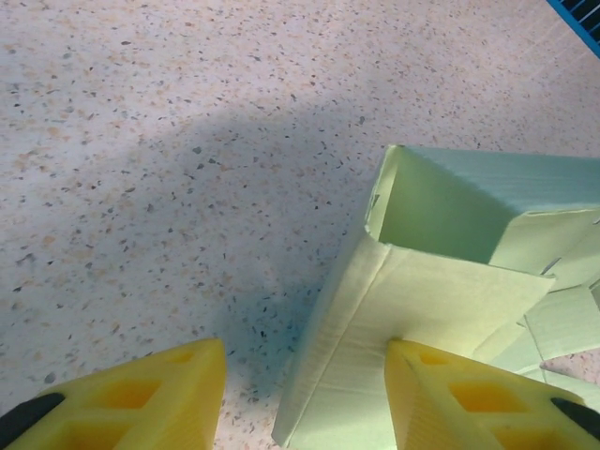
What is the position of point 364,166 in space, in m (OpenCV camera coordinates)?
(0.038, -0.035, 0.218)

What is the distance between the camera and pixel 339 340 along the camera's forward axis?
0.287 feet

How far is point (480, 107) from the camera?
11.56 inches

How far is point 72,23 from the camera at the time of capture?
179 millimetres

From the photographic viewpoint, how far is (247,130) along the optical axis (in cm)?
19.5

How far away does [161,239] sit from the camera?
0.156 metres

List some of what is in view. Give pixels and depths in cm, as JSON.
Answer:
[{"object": "paper box", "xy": [412, 300], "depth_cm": 8.1}]

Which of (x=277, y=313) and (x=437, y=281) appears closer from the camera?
(x=437, y=281)

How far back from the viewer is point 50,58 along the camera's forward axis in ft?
0.548

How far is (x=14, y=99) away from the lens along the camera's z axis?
0.154 m

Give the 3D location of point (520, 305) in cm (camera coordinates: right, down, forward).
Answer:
(5.4, 2.0, 8.8)

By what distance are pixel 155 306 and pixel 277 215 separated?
7.0cm

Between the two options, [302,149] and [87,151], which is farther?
[302,149]

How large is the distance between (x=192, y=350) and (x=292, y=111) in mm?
162

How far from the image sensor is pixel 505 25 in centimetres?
37.1

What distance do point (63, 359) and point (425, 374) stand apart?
0.122 meters

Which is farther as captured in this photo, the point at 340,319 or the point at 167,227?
the point at 167,227

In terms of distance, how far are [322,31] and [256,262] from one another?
17.7cm
